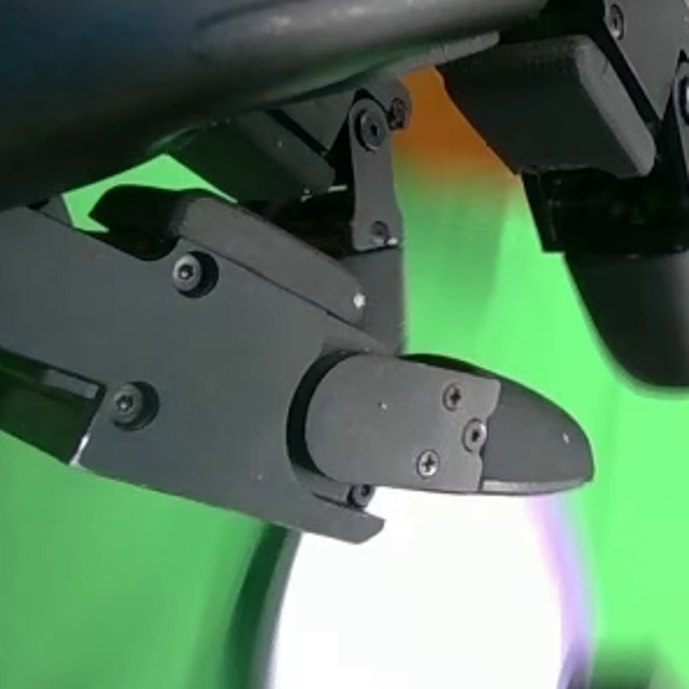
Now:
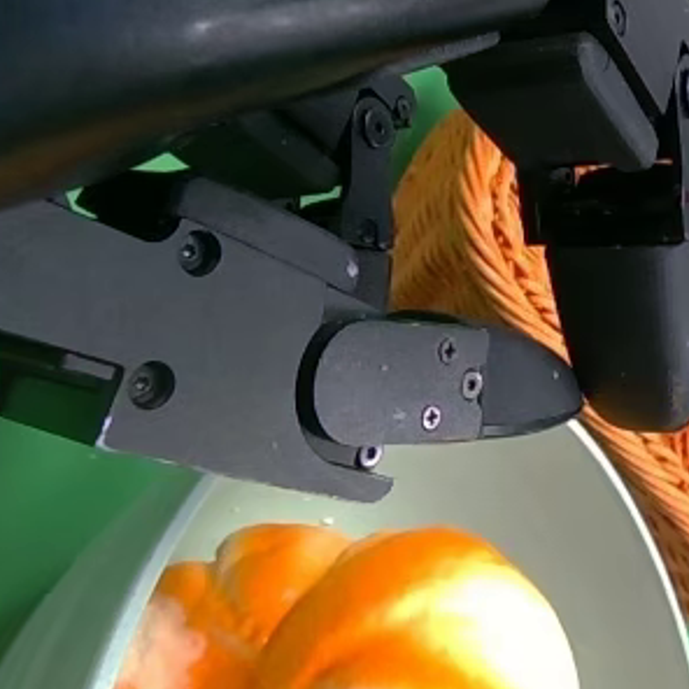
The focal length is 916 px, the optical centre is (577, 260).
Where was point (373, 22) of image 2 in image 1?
on the gripper
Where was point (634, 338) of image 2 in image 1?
moved
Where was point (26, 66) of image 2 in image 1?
on the gripper
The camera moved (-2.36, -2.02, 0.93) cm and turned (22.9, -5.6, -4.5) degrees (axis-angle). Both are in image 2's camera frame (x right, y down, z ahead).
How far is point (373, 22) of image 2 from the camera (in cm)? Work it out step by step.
Same point in image 1: it moves with the camera, so can't triangulate
Estimated depth ≈ 7.2 cm
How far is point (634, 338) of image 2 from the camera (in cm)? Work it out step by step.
Same point in image 1: it moved, so can't triangulate
Estimated depth ≈ 13.5 cm
